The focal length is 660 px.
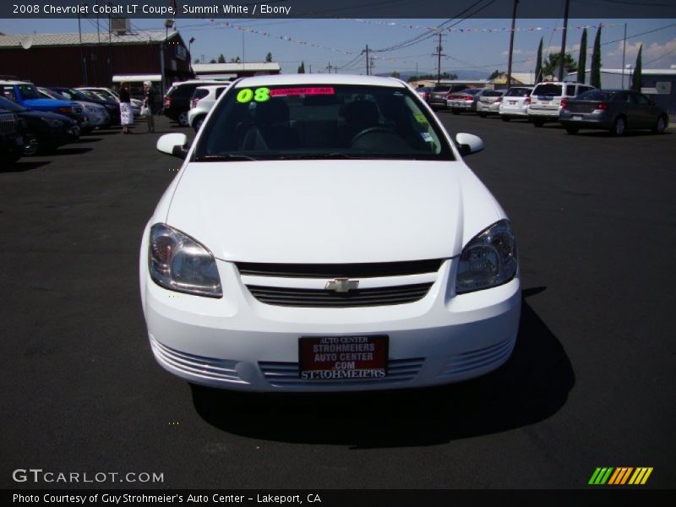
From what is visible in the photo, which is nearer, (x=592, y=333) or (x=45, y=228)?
(x=592, y=333)

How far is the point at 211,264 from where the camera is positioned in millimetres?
2828

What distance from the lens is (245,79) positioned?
5016 millimetres

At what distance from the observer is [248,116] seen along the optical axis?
432 cm

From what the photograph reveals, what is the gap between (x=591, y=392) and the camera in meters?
3.39

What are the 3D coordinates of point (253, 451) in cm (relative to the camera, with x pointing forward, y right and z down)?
(286, -36, 85)

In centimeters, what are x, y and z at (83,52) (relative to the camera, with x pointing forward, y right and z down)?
(5197, -1995, -1572)

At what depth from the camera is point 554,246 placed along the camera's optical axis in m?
6.38

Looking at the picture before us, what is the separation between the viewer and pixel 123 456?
2.80 m

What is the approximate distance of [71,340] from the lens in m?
4.03

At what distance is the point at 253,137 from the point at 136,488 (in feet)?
7.57

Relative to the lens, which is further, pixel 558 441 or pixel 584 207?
pixel 584 207

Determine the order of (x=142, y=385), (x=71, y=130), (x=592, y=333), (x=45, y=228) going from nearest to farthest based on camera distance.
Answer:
(x=142, y=385)
(x=592, y=333)
(x=45, y=228)
(x=71, y=130)

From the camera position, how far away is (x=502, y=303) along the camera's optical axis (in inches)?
113

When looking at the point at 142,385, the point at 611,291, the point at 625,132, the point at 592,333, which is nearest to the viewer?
the point at 142,385

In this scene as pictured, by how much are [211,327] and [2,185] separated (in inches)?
358

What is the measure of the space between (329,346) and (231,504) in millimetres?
705

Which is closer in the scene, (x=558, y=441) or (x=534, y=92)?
(x=558, y=441)

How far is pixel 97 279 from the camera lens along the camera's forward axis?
5309 millimetres

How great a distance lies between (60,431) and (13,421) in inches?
10.8

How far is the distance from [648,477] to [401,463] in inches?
39.1

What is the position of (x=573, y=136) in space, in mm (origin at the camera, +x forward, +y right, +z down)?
(20344, 7214, -3588)

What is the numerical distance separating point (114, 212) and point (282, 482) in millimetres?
6139
